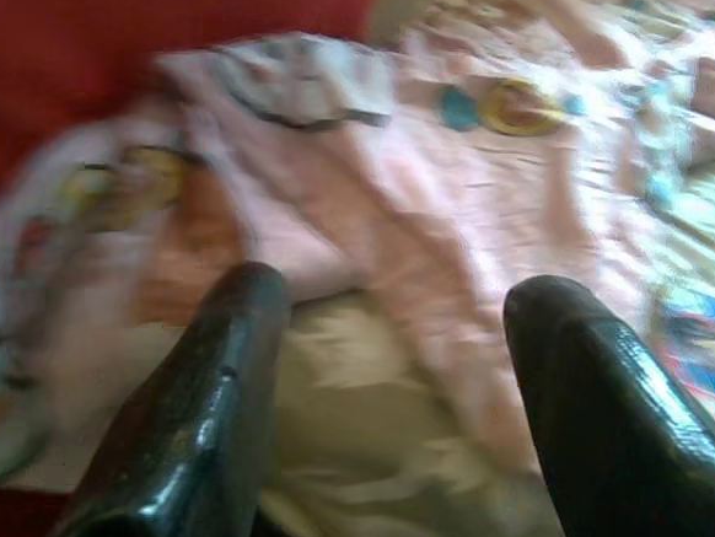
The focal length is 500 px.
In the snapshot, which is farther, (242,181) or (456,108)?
(456,108)

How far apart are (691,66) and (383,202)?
0.44 meters

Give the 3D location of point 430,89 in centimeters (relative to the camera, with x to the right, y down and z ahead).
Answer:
(6.7, -16.5, 45.3)

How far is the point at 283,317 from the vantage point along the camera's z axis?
0.323 ft

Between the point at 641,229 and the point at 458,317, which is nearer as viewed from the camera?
the point at 458,317

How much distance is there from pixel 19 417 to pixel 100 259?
11.1 centimetres

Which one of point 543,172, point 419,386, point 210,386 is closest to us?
point 210,386

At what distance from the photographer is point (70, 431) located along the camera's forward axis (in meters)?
0.30

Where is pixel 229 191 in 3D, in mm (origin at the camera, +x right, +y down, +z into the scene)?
(-85, -51, 326)

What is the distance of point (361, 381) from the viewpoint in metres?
0.32

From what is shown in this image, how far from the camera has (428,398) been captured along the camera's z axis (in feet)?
1.00

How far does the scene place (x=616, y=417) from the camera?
6.2 cm

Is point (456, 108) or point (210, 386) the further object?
point (456, 108)

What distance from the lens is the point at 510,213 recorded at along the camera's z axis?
0.38 metres

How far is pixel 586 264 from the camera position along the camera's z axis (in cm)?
35.1

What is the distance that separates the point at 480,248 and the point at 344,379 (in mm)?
132

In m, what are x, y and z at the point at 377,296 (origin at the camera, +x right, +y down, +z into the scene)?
(0.013, 0.019, 0.331)

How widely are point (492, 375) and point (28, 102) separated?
0.34 metres

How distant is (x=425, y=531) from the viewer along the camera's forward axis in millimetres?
321

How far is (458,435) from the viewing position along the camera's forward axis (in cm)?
29.6

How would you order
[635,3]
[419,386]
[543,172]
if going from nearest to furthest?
1. [419,386]
2. [543,172]
3. [635,3]

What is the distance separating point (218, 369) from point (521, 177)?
380 mm

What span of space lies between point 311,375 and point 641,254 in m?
0.27
